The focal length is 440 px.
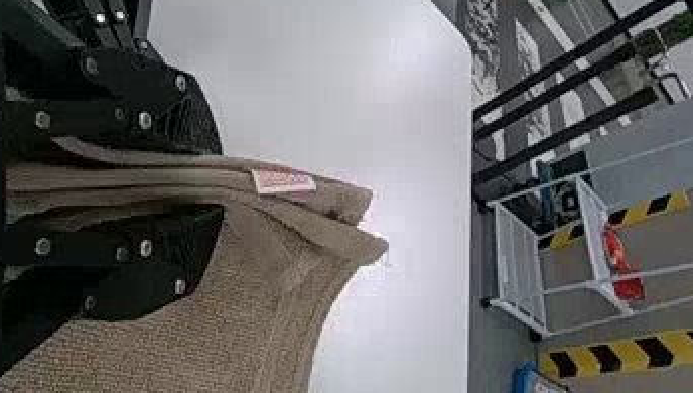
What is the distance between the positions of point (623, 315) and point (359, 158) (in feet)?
5.957

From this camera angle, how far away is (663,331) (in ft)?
5.417

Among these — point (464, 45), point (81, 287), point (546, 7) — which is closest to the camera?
point (81, 287)

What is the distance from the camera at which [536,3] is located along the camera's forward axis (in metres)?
4.686

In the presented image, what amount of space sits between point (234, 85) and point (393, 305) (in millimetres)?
217

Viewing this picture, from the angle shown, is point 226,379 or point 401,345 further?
point 401,345

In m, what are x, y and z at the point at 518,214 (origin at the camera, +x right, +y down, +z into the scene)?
(0.953, 0.100, 2.369)

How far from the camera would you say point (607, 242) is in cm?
175.9

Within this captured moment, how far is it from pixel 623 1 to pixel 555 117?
403.6cm

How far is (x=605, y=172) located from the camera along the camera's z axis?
7.207 feet

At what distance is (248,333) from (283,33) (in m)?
0.271

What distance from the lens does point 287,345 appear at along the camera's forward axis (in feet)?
0.877

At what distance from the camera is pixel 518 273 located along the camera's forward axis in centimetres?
204.8

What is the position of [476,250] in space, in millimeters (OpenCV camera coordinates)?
(605, 252, 2009)

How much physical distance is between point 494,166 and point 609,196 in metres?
0.609

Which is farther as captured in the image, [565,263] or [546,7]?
[546,7]

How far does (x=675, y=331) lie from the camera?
1608 mm

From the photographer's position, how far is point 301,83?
39.2cm

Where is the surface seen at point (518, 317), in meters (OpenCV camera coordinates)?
(0.762, 0.533, 1.903)

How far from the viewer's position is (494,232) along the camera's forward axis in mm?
2163

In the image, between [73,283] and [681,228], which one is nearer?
[73,283]

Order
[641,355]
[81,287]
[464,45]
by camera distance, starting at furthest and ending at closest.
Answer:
[641,355] > [464,45] > [81,287]

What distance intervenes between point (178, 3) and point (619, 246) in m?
1.911
